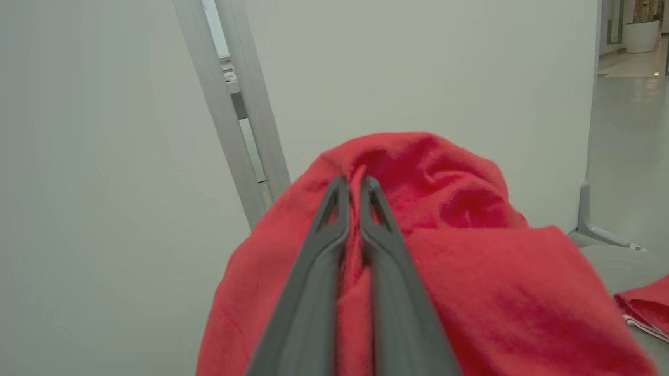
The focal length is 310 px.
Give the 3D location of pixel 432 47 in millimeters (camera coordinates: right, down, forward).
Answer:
(190, -271, 573)

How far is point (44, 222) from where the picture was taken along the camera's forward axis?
37.6 centimetres

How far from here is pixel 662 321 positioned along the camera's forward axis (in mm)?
391

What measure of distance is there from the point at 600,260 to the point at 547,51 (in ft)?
1.688

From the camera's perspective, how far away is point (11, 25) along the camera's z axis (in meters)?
0.317

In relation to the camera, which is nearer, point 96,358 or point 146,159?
point 146,159

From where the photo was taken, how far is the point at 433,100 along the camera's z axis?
1.988 ft

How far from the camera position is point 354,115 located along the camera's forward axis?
533 millimetres

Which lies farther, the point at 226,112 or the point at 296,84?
the point at 296,84

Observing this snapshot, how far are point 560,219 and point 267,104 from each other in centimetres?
99.5

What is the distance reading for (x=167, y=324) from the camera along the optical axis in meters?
0.481

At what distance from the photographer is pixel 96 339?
44.1cm

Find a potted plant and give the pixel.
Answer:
[648,2]

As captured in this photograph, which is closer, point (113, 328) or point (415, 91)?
point (113, 328)

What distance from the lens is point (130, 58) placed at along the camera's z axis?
0.376 m

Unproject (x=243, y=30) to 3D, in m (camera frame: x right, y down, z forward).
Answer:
(-0.129, -0.224, 0.427)

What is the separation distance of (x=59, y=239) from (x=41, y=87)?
18.8 centimetres

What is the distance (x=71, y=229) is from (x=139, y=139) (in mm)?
142
